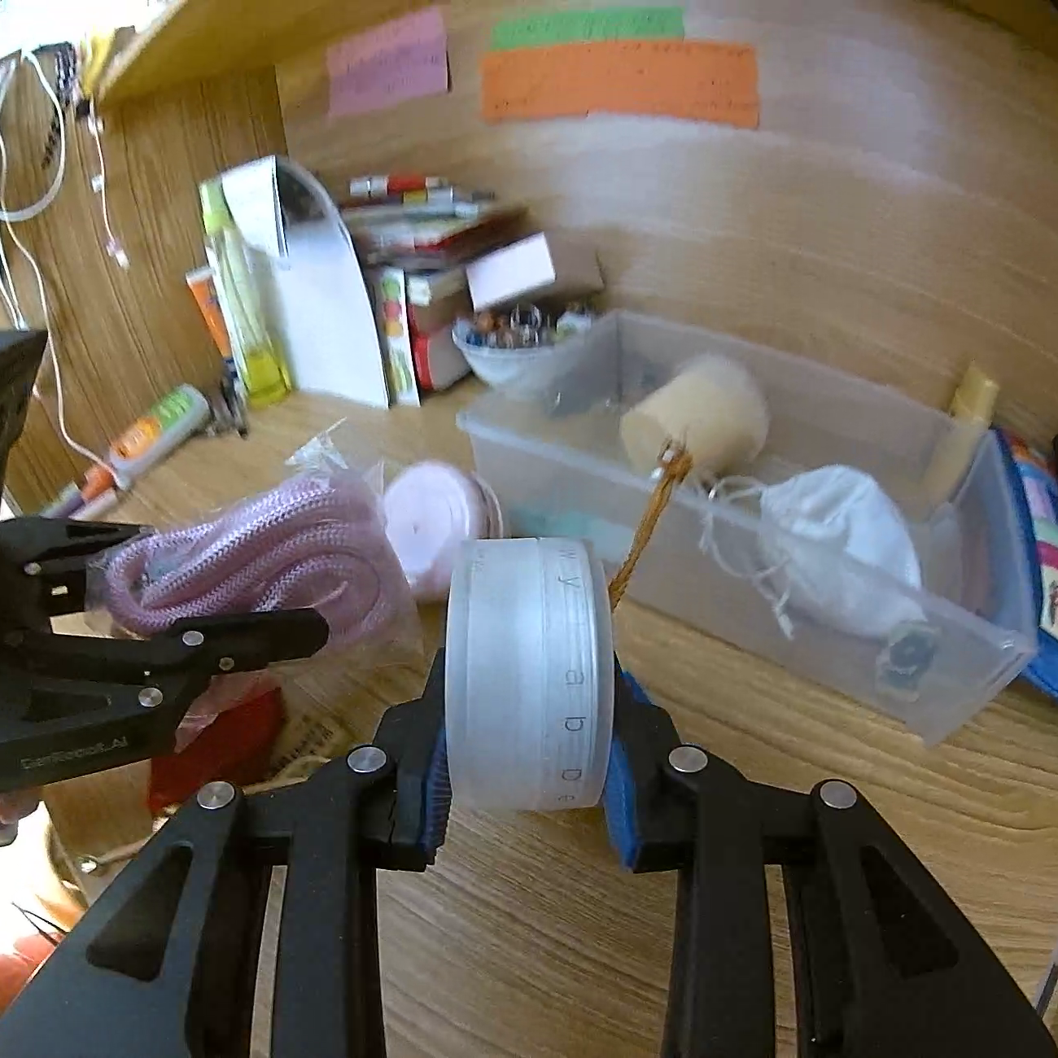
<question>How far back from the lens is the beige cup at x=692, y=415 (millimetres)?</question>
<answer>It's about 239 millimetres away.</answer>
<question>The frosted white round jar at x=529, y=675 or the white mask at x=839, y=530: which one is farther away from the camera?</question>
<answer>The white mask lies farther out.</answer>
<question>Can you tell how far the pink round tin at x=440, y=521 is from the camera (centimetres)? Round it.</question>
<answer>It's 21 centimetres away.</answer>
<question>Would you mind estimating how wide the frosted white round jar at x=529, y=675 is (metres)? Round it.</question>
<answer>Somewhere near 0.03 metres.</answer>
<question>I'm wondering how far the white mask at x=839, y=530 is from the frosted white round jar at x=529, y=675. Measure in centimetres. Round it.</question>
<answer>Around 18 centimetres.</answer>
